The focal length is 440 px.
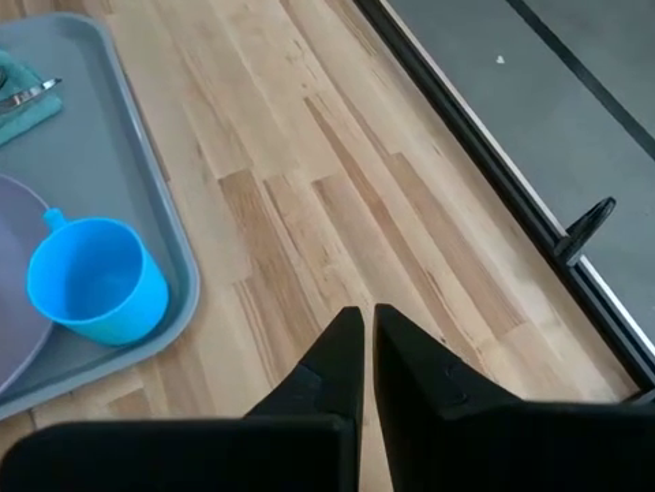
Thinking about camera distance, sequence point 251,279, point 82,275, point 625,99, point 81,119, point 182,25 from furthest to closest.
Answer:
1. point 625,99
2. point 182,25
3. point 81,119
4. point 251,279
5. point 82,275

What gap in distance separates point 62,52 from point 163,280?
353 millimetres

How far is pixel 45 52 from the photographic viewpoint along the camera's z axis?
0.527 meters

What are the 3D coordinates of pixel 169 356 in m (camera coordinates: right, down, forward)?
(-0.141, 0.098, 0.393)

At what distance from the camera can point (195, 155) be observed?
0.486 meters

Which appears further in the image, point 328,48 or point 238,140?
point 328,48

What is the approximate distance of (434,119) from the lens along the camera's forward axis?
534mm

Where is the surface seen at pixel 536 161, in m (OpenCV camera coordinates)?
(0.779, -0.312, 1.659)

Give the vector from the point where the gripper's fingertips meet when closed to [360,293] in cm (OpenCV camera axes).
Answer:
(2.3, 2.7, 32.4)

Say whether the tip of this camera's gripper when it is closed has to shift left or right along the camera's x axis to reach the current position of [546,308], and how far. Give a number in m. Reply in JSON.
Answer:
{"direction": "right", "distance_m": 0.209}

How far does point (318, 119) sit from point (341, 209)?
0.122 metres

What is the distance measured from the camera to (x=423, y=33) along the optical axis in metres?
1.925

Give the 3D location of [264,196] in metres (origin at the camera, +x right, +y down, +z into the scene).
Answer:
(-0.067, -0.053, 0.471)

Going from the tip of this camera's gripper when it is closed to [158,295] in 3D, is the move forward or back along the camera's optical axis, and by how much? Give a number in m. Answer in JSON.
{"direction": "forward", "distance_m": 0.257}

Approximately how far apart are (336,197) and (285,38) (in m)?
0.244

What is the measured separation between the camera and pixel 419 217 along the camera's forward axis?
47.5 centimetres

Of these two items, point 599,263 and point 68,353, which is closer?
point 68,353

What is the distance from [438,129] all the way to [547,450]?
52.8 cm

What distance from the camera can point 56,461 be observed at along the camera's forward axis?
0.035 m

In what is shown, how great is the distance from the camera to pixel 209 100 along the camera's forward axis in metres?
0.519

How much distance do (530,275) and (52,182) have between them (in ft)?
1.648

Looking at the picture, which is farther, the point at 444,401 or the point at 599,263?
the point at 599,263

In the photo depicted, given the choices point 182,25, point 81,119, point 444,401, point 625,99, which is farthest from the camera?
point 625,99

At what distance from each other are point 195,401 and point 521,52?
204.5 centimetres

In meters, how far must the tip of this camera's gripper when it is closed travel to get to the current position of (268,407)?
0.053

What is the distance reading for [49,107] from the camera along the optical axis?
0.483 m

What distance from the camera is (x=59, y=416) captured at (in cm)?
36.3
